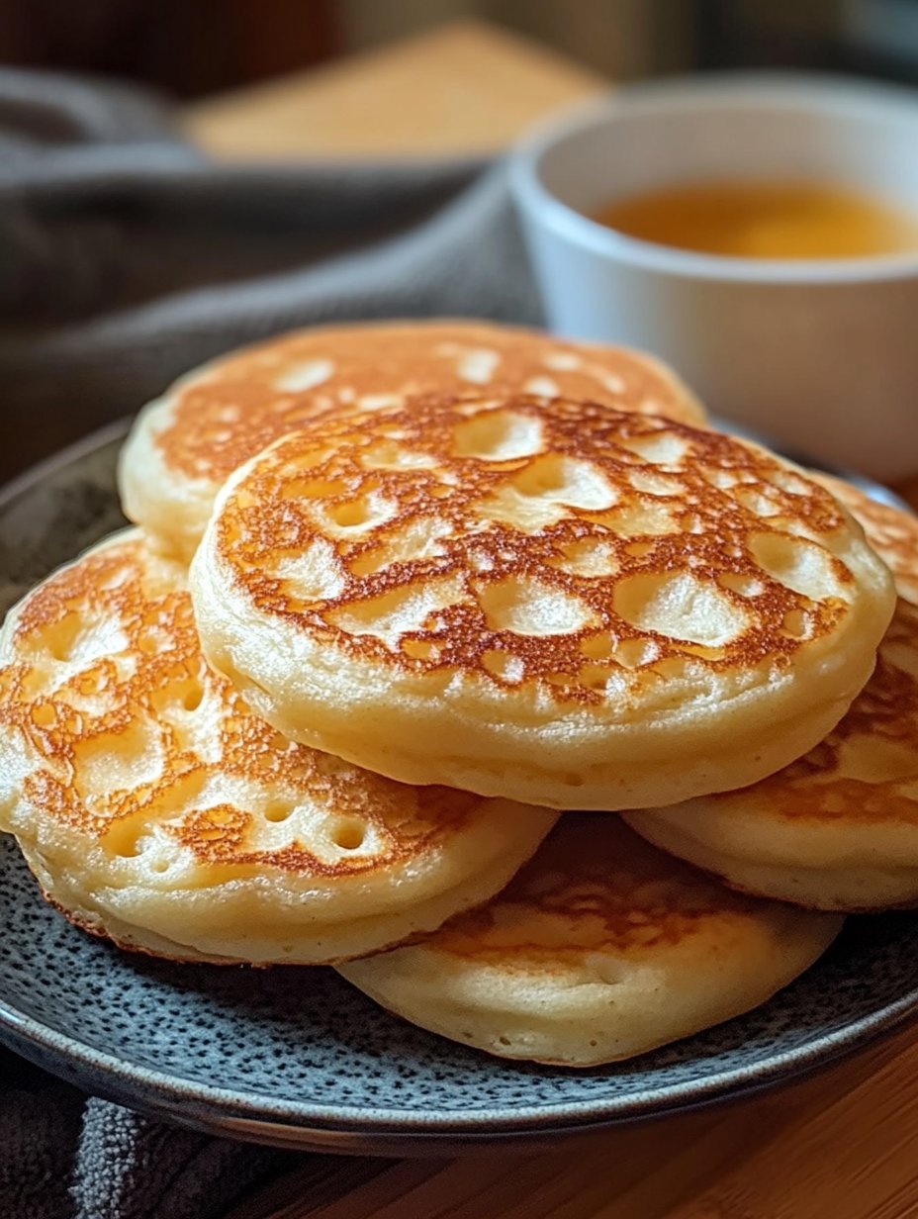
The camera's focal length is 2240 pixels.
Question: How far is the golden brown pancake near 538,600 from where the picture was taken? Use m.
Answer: About 0.316 m from the camera.

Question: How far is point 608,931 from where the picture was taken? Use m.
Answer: About 0.312 m from the camera.

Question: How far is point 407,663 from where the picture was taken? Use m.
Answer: About 0.302 m from the camera.

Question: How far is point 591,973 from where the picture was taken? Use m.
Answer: About 0.307 m from the camera.

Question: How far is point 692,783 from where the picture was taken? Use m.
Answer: About 0.301 m from the camera.

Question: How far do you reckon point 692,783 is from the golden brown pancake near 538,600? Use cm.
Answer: Just about 3.5 cm.

